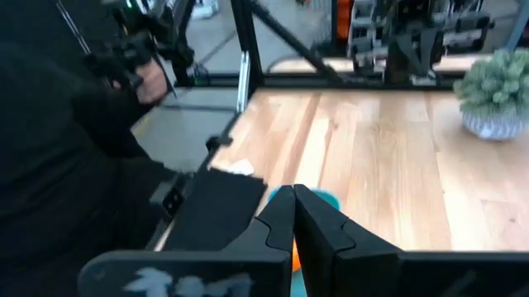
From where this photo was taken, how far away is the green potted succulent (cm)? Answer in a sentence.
The distance between the lens and the green potted succulent is 40.6cm.

